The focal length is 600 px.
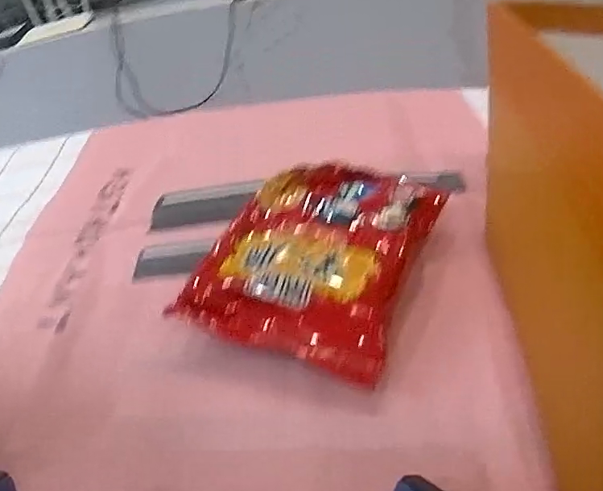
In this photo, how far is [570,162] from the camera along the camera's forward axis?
15.3 centimetres

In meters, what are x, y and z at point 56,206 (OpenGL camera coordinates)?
(-0.153, 0.028, -0.360)

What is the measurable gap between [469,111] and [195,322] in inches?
10.18

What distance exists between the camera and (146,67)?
139.7 centimetres

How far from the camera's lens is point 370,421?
19.6 cm

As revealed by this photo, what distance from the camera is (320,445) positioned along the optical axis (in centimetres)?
19.1

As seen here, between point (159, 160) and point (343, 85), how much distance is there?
110.5 cm

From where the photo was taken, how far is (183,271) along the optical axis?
281 mm

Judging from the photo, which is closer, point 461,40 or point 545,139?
point 545,139

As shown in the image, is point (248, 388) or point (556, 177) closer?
point (556, 177)

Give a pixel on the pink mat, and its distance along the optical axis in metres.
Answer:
(216,422), 0.204 metres

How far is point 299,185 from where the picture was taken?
28.1 cm

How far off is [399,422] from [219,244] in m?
0.111

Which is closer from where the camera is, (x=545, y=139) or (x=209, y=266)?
(x=545, y=139)

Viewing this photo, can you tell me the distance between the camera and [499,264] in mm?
246

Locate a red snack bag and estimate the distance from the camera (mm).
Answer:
[309,269], 237 mm

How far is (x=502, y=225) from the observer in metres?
0.236

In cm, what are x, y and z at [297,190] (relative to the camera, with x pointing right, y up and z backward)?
(-0.2, 2.5, -27.7)

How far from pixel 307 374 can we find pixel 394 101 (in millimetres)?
263
